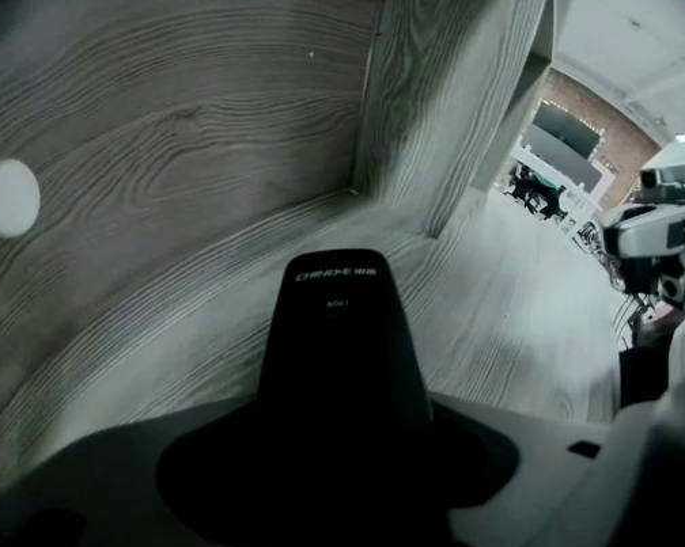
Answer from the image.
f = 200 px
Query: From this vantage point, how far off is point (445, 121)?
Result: about 5.6 in
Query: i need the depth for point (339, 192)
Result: about 9.6 in
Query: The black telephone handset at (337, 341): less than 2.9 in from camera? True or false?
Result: false
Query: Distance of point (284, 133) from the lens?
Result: about 6.3 in
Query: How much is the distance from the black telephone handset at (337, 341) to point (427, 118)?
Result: about 7.6 in
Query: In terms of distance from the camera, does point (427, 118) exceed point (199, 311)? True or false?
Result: true
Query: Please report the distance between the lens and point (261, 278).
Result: about 5.9 in
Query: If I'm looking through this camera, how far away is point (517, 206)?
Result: about 12.9 in
